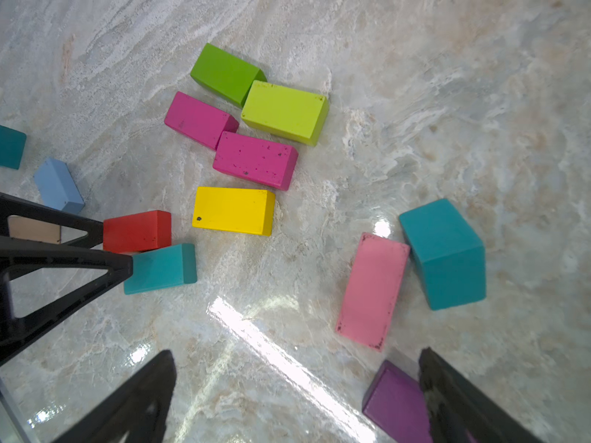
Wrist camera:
The surface at (158, 360) sits 9cm from the camera.
The surface at (310, 155) sits 19cm from the camera.
The surface at (263, 294) sits 18cm from the camera.
The surface at (236, 357) sits 18cm from the camera.
The surface at (405, 243) sits 16cm from the camera.
The surface at (293, 259) sits 18cm from the camera.
